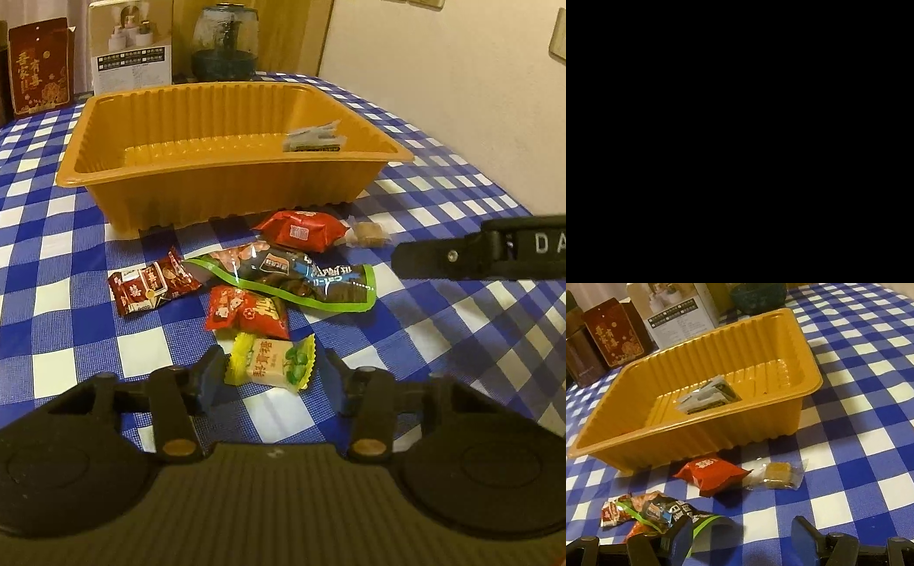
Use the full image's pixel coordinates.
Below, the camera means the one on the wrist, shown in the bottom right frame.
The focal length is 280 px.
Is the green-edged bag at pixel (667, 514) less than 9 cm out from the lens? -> no
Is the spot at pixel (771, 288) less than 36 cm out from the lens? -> no
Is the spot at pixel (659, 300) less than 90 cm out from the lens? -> yes
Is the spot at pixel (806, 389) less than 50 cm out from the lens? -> yes
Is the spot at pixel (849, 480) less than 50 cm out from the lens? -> yes
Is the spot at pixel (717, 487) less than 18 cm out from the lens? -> no
